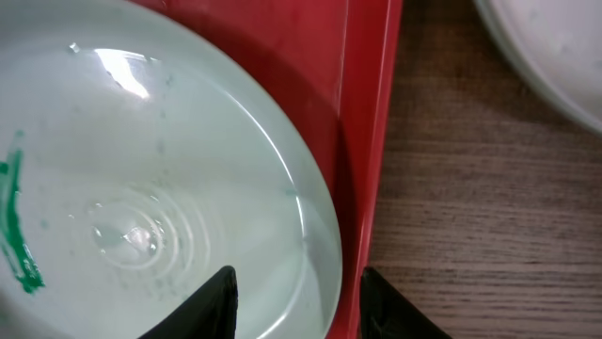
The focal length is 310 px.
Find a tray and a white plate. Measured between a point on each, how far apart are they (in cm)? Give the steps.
Tray: pixel (312, 46), depth ≈ 11.2 cm
White plate: pixel (174, 189), depth ≈ 12.5 cm
Difference in the image plane ≈ 7.8 cm
Depth difference = 12.5 − 11.2 = 1.3 cm
Straight-line distance = √(difference in the image plane² + depth difference²) = √(7.8² + 1.3²) = 7.9 cm
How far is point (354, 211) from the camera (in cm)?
12.9
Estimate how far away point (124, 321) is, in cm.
14.5
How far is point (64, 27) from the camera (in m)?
0.101
